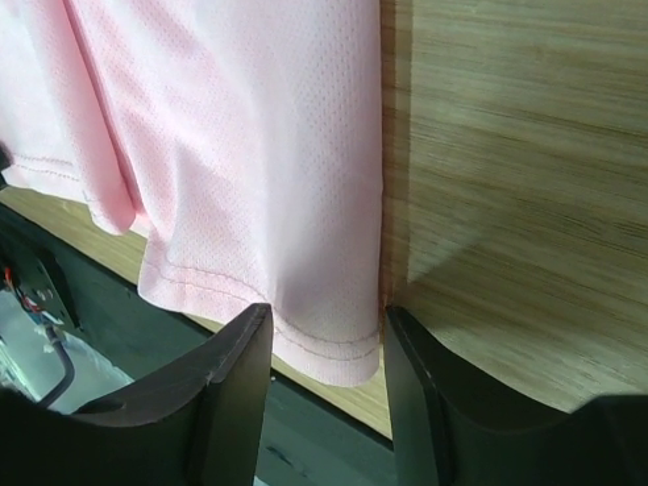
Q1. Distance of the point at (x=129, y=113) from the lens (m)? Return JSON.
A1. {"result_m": 0.172}

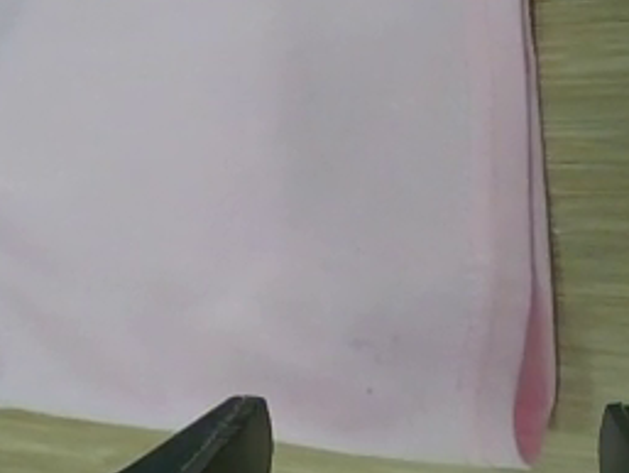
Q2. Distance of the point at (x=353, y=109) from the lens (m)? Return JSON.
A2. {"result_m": 0.254}

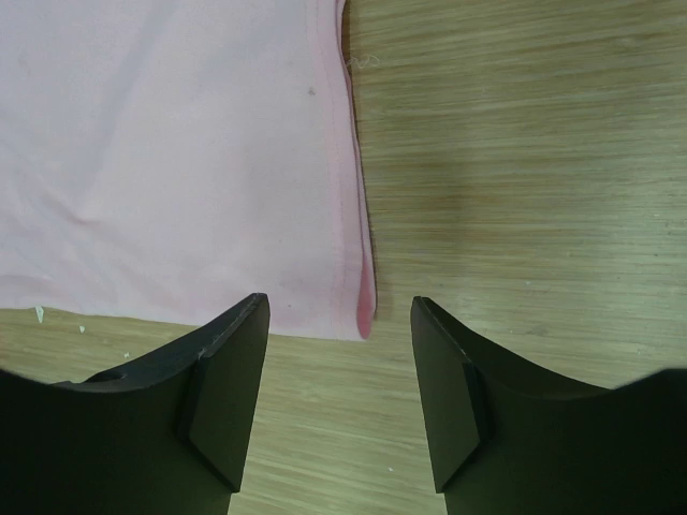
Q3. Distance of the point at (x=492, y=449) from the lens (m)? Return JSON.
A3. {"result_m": 0.071}

